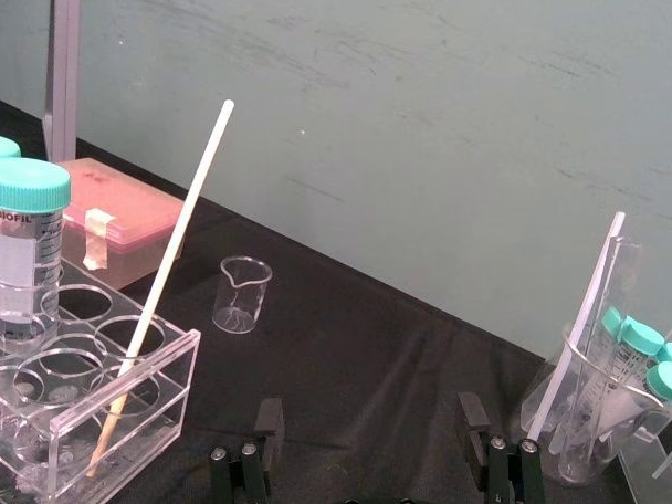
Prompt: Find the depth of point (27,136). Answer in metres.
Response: 0.535 metres.

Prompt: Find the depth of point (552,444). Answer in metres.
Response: 0.321 metres.

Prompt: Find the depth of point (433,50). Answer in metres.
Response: 0.650 metres.

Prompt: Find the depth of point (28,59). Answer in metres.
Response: 0.914 metres.

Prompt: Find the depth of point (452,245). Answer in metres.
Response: 0.734 metres.

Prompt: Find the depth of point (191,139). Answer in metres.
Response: 0.845 metres.

